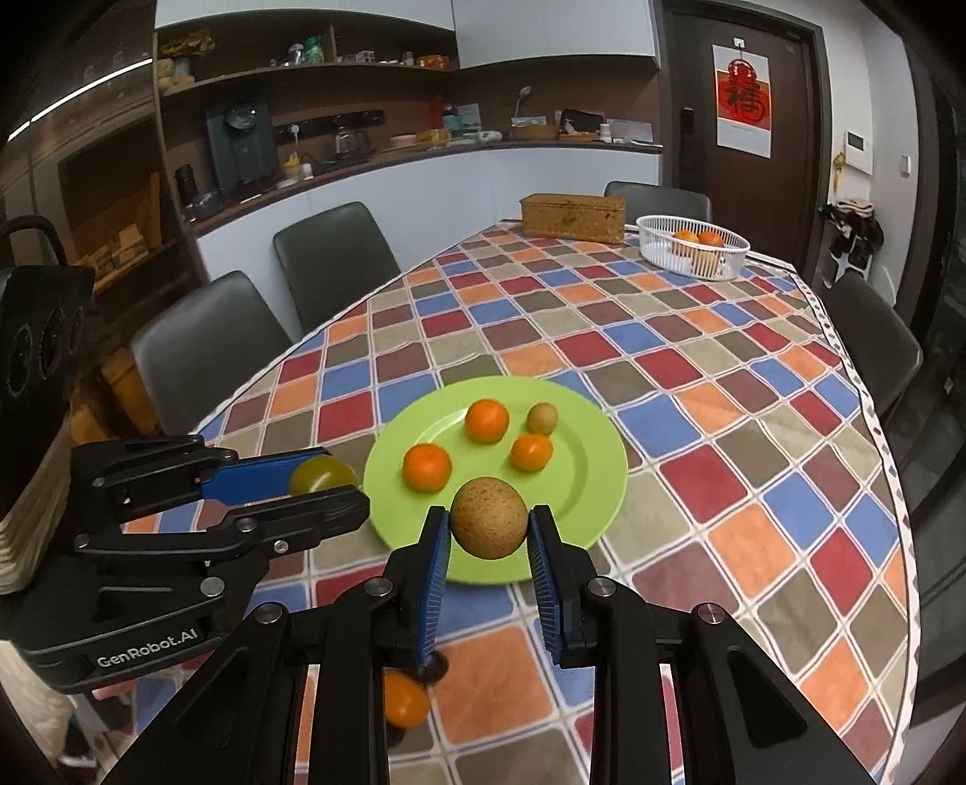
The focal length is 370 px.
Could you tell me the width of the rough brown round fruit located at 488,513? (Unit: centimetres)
2.4 cm
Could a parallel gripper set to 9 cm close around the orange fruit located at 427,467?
Yes
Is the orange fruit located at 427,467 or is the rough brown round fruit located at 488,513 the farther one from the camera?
The orange fruit
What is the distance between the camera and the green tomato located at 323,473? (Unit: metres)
0.132 m
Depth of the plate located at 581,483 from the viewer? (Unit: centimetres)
29.0 cm
